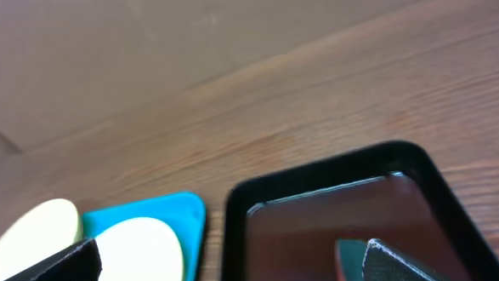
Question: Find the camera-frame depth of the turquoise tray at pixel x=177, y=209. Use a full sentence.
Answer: The z-distance from the camera to the turquoise tray is 37.3 cm.

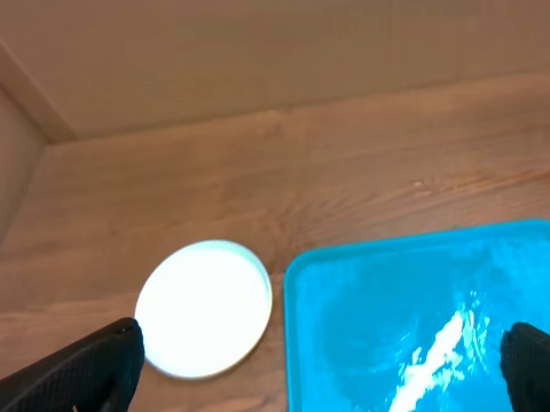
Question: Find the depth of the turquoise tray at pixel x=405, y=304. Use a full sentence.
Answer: The z-distance from the camera to the turquoise tray is 49.8 cm.

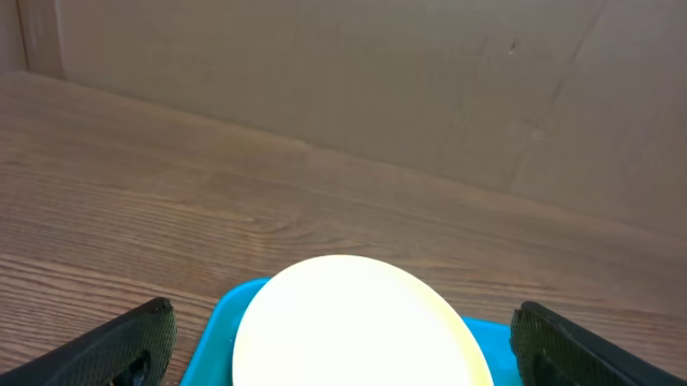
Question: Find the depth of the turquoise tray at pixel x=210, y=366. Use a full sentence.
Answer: The z-distance from the camera to the turquoise tray is 23.6 cm.

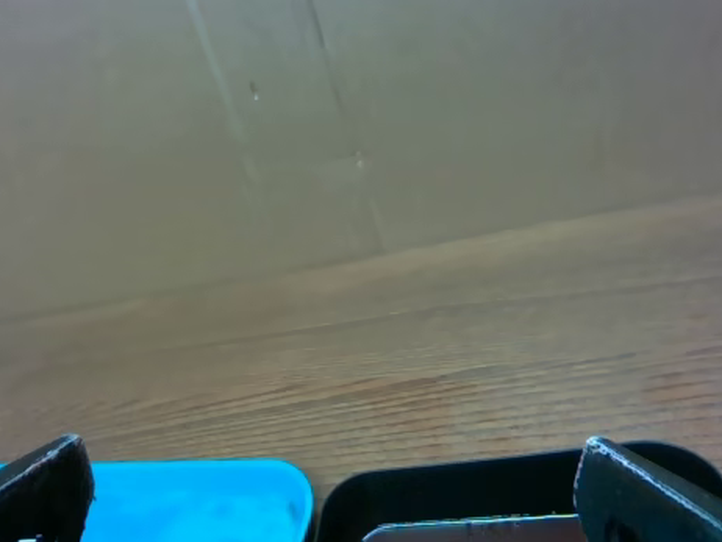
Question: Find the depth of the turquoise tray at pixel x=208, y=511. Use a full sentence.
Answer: The z-distance from the camera to the turquoise tray is 34.9 cm.

